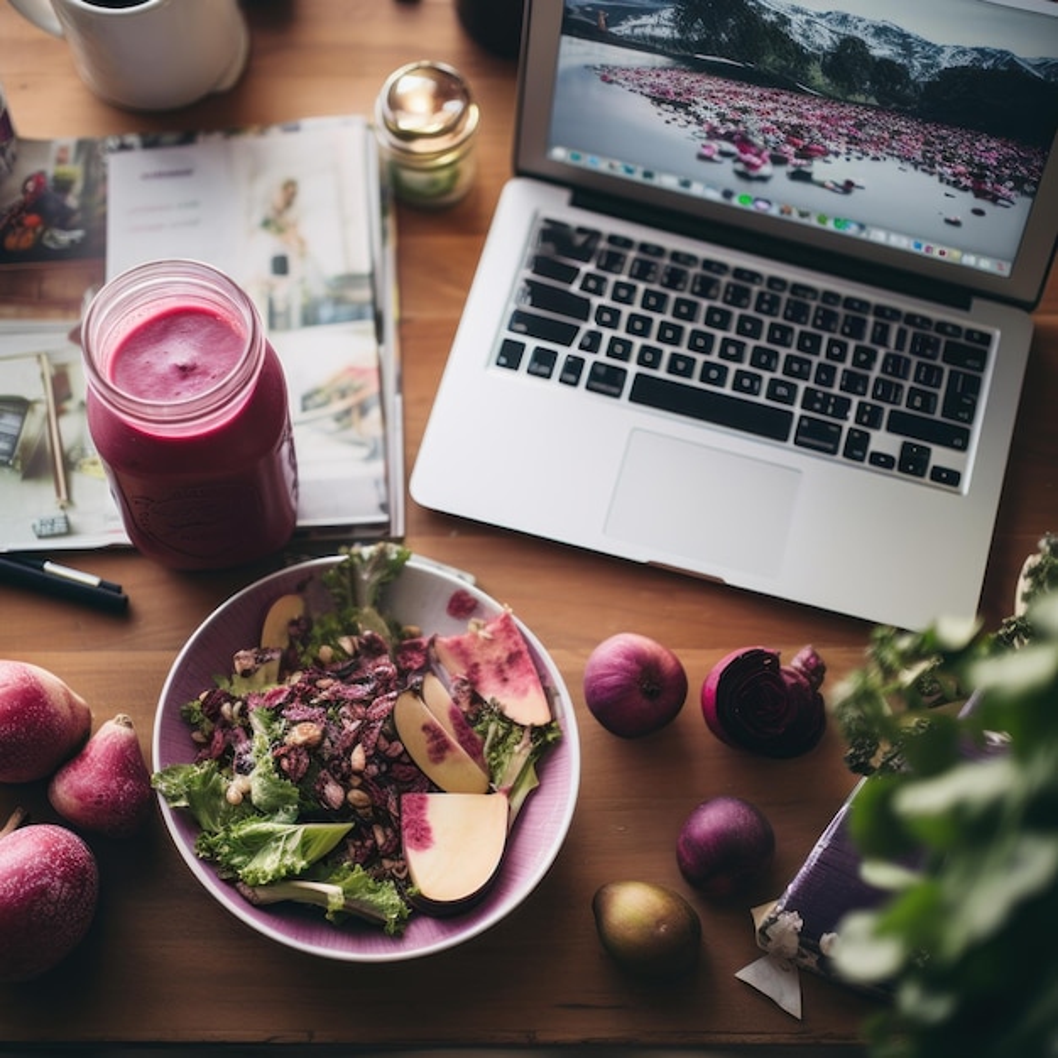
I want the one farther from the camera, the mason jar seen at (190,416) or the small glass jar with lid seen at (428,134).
small glass jar with lid

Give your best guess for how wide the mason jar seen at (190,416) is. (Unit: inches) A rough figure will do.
4

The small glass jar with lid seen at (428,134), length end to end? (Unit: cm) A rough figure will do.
9

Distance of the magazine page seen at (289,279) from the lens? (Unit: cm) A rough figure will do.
109

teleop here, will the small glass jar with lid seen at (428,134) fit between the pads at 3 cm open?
No

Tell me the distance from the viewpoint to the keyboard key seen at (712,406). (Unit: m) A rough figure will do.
1.05

